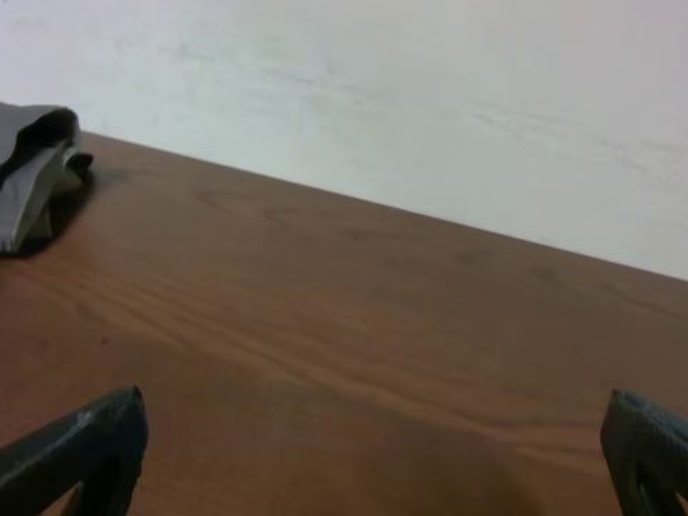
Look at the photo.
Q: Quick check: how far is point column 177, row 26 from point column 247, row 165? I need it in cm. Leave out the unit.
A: 20
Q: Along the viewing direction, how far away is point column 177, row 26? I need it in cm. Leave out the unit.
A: 61
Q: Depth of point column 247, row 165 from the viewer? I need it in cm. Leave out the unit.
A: 67
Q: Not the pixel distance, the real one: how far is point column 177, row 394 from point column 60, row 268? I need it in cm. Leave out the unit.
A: 19
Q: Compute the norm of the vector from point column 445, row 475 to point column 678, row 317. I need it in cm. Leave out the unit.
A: 37
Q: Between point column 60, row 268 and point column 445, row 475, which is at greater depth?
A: point column 60, row 268
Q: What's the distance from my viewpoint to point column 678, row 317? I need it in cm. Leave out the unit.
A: 48
